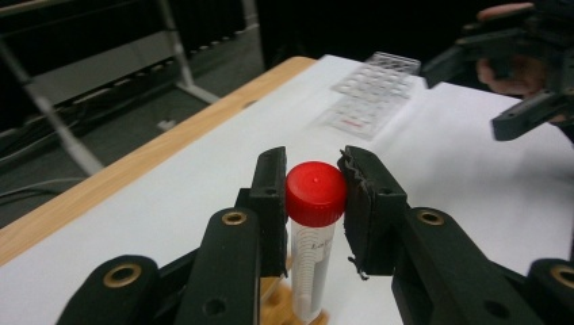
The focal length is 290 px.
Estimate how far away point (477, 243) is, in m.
0.323
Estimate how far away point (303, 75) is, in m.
0.650
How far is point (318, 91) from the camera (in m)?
0.592
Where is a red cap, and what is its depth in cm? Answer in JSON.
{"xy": [316, 192], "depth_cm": 8.7}
